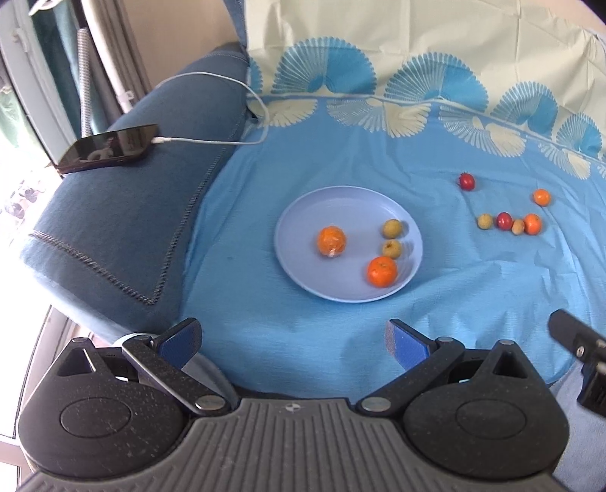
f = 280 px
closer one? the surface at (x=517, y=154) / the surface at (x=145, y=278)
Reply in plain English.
Going with the surface at (x=145, y=278).
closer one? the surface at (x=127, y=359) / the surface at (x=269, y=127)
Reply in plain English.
Going with the surface at (x=127, y=359).
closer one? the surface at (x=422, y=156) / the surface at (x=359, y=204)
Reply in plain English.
Going with the surface at (x=359, y=204).
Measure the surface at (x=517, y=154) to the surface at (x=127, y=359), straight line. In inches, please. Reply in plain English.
Just about 30.4 inches.
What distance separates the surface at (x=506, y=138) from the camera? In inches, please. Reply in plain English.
The depth is 20.5 inches.
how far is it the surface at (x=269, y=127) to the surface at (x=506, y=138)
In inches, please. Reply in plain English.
It's about 23.6 inches.
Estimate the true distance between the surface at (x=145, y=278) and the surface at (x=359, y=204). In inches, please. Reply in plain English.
approx 12.3 inches
